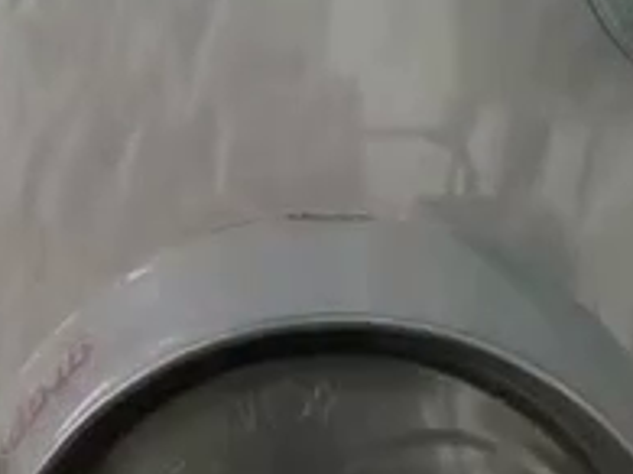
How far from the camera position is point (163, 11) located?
19.5 centimetres

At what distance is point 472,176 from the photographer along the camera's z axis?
0.656 ft

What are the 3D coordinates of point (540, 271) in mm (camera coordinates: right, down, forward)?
(41, 7, 202)

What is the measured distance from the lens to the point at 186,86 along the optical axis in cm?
19.6

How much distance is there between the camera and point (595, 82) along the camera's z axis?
19.9 cm

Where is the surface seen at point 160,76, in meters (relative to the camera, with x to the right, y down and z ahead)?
(-0.029, -0.030, 0.196)

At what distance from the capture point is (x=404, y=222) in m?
0.199

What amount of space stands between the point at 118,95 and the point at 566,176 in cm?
8.5

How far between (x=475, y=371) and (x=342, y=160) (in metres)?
0.108

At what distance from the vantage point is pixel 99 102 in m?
0.196

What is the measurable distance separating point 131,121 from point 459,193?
2.47 inches

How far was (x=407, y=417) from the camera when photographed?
0.094 meters

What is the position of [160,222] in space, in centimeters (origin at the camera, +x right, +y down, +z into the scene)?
(-3.0, -0.3, 19.9)

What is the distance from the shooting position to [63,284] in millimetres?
199

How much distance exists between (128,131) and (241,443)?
0.372ft

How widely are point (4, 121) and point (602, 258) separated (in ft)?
0.378

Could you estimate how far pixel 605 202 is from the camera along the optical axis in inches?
7.93

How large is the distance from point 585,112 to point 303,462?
0.125 metres
